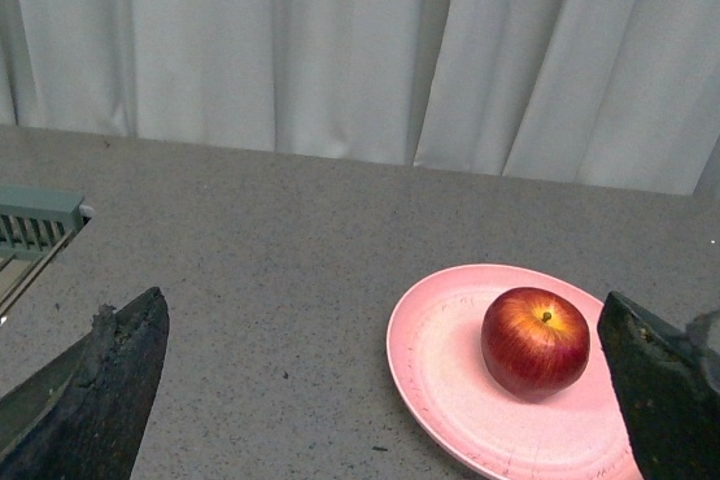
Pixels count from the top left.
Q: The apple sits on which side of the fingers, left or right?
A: right
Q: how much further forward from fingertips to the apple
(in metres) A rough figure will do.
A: 0.21
